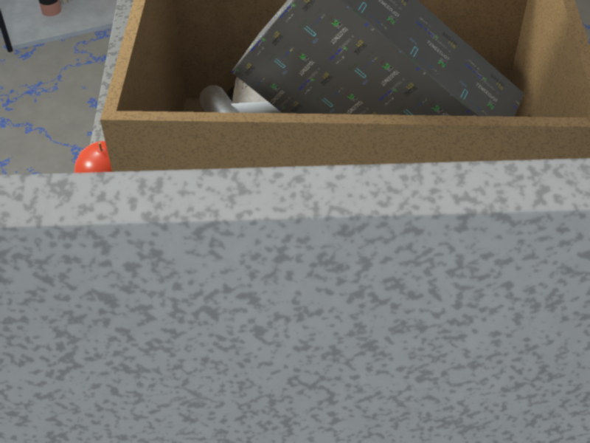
Is the spot at (535, 86) farther from the camera than the spot at (417, 134), or is it the other way around?
Answer:
The spot at (535, 86).
Along the viewing direction, how far away is the spot at (77, 11)? I need it in cm.
Answer:
267.5 centimeters.
What's the camera's distance to the box at (371, 63)? I need it in cm.
Answer:
70.0 centimeters.
From where this photo was taken, how far away is the spot at (529, 286)? I need it in cm.
Answer:
25.7 centimeters.
Could you estimate how far the spot at (487, 28) is from the camera? I need it in cm.
Answer:
94.3 centimeters.
From the camera, how far is the spot at (301, 98)? I need it in cm.
Answer:
76.8 centimeters.
Tell me the distance from the viewpoint to the spot at (67, 148). I need it in cm.
Answer:
227.8 centimeters.
